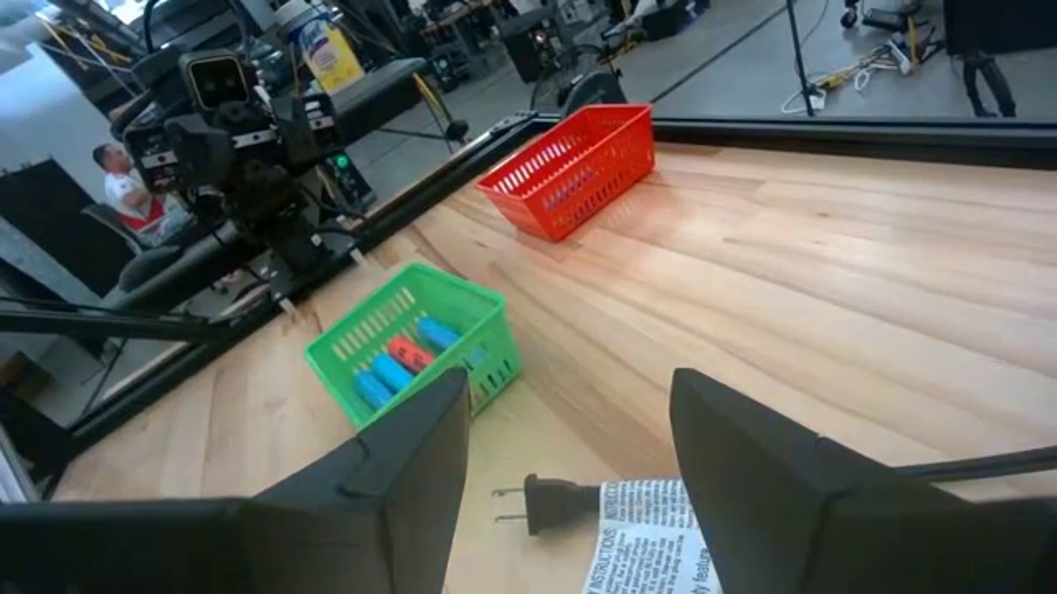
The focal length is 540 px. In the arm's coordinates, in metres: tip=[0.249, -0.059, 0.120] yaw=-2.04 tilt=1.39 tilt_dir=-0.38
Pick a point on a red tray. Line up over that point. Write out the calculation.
Red tray: at (585, 162)
Spot straight below the gripper: below the image
Error right in the image ≈ 0.006 m
Error up in the image ≈ 0.365 m
Image right, in the arm's axes = (cos(yaw), sin(yaw)) = (cos(-2.04), sin(-2.04)) = (-0.452, -0.892)
Image up, in the arm's axes = (-sin(yaw), cos(yaw)) = (0.892, -0.452)
Move = error right · image right + error up · image up = 0.006 · (-0.452, -0.892) + 0.365 · (0.892, -0.452) = (0.323, -0.170) m
New position = tip + move = (0.249, -0.059) + (0.323, -0.170) = (0.572, -0.229) m
Length of the move = √(0.323² + (-0.170)²) = 0.365 m
Already lined up (within 0.02 m)? 0.365 ≥ 0.02, so no
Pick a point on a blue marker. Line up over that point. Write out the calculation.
Blue marker: at (372, 390)
Spot straight below the gripper: below the image
Error right in the image ≈ -0.193 m
Error up in the image ≈ 0.213 m
Image right, in the arm's axes = (cos(yaw), sin(yaw)) = (cos(-2.04), sin(-2.04)) = (-0.452, -0.892)
Image up, in the arm's axes = (-sin(yaw), cos(yaw)) = (0.892, -0.452)
Move = error right · image right + error up · image up = -0.193 · (-0.452, -0.892) + 0.213 · (0.892, -0.452) = (0.277, 0.076) m
New position = tip + move = (0.249, -0.059) + (0.277, 0.076) = (0.526, 0.017) m
Length of the move = √(0.277² + 0.076²) = 0.287 m
Already lined up (within 0.02 m)? 0.287 ≥ 0.02, so no
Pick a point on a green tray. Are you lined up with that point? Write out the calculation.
Green tray: at (423, 291)
Spot straight below the gripper: below the image
Error right in the image ≈ -0.151 m
Error up in the image ≈ 0.292 m
Image right, in the arm's axes = (cos(yaw), sin(yaw)) = (cos(-2.04), sin(-2.04)) = (-0.452, -0.892)
Image up, in the arm's axes = (-sin(yaw), cos(yaw)) = (0.892, -0.452)
Move = error right · image right + error up · image up = -0.151 · (-0.452, -0.892) + 0.292 · (0.892, -0.452) = (0.329, 0.003) m
New position = tip + move = (0.249, -0.059) + (0.329, 0.003) = (0.578, -0.056) m
Length of the move = √(0.329² + 0.003²) = 0.329 m
Lined up (within 0.02 m)? 0.329 ≥ 0.02, so no
